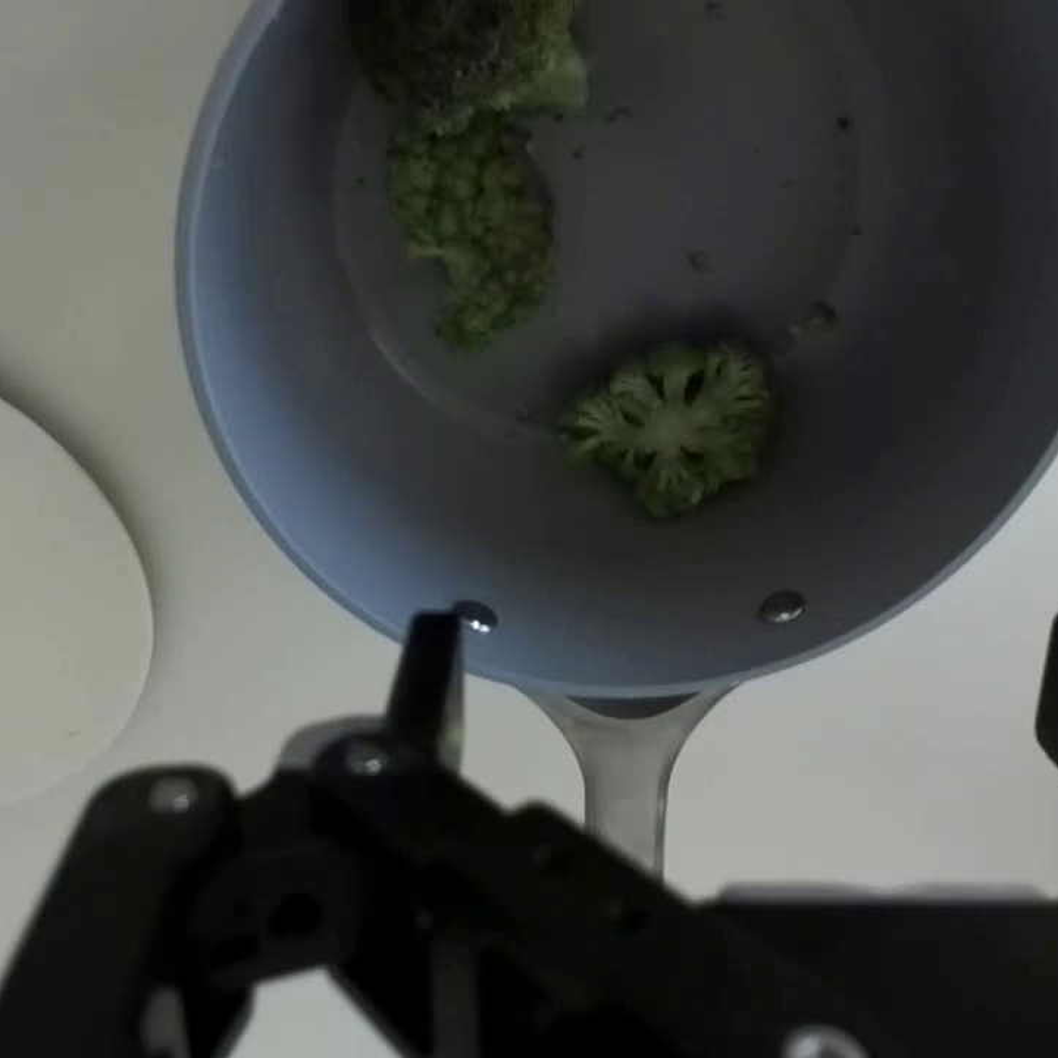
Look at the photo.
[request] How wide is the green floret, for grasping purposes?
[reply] Approximately 6.0 centimeters.
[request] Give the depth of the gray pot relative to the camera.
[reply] Approximately 32.1 centimeters.
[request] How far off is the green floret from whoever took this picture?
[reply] Approximately 32.9 centimeters.
